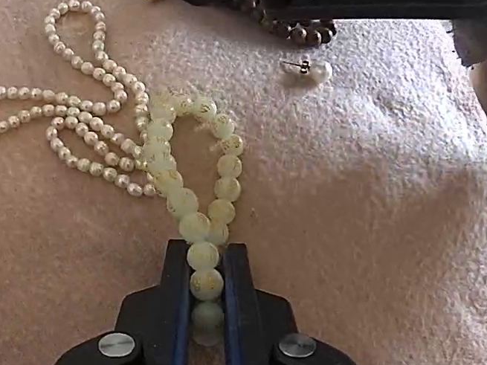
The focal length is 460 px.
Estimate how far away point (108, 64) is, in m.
0.152
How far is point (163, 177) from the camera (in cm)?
13.0
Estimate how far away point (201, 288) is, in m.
0.109
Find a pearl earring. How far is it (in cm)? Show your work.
Pixel: (311, 71)
Edge pixels: (281, 66), (331, 75)
Size in pixels = √((331 - 281)² + (75 - 66)²) = 51 px
Physical size ≈ 2.0 cm
Depth = focal length × physical size / size in pixels = 460 × 2.0 / 51 = 18.0 cm
